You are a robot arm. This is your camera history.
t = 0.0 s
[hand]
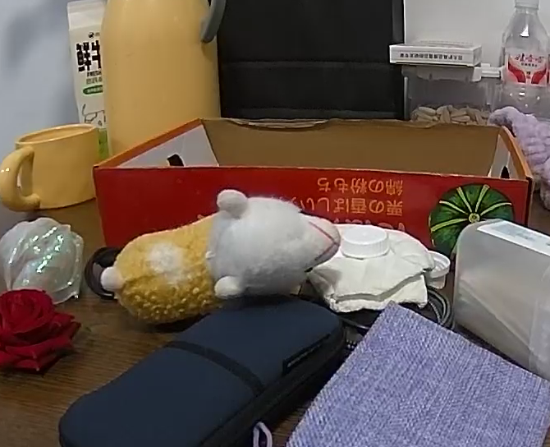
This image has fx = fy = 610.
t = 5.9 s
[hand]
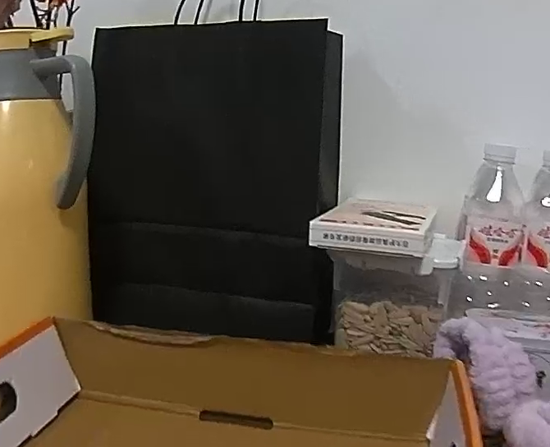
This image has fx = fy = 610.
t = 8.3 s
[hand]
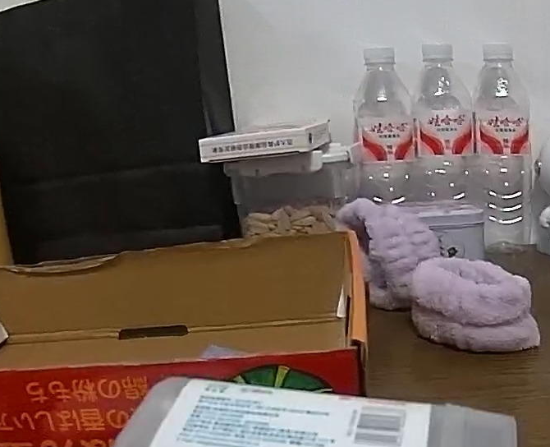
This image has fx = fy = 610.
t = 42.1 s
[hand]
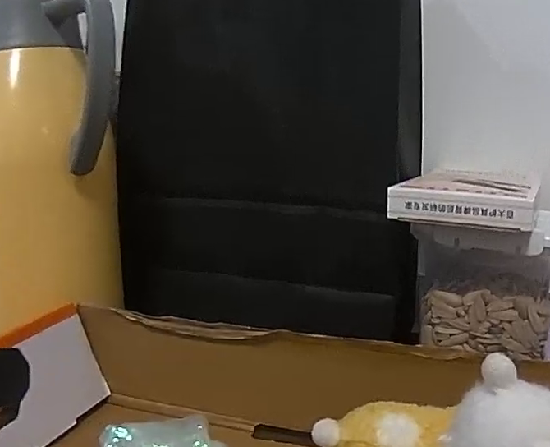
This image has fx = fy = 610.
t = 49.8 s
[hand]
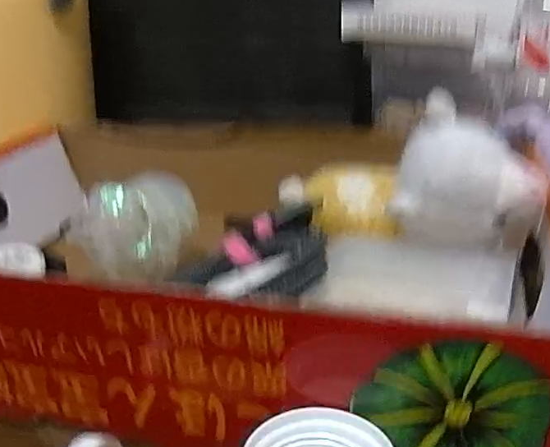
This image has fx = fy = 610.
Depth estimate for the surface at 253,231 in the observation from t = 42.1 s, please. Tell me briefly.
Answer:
About 0.494 metres from the camera.
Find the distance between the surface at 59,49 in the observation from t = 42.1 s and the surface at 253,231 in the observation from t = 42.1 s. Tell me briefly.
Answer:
Looks like 0.210 metres.
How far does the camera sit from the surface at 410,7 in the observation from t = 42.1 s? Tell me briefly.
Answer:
Roughly 0.437 metres from the viewpoint.
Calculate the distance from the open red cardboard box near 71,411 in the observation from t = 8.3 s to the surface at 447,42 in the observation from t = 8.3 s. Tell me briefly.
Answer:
Looks like 0.558 metres.
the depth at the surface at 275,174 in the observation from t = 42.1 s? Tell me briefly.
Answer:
I'd estimate 0.484 metres.
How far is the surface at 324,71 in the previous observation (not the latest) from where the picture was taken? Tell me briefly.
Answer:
It's roughly 0.453 metres from the lens.
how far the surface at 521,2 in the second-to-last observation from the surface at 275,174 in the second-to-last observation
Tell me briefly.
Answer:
Approximately 0.270 metres.
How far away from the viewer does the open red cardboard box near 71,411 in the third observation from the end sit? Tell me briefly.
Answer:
0.251 metres from the camera.
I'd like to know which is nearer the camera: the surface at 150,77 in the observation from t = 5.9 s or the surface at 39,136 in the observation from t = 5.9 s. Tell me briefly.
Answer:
The surface at 39,136 in the observation from t = 5.9 s sits closer.
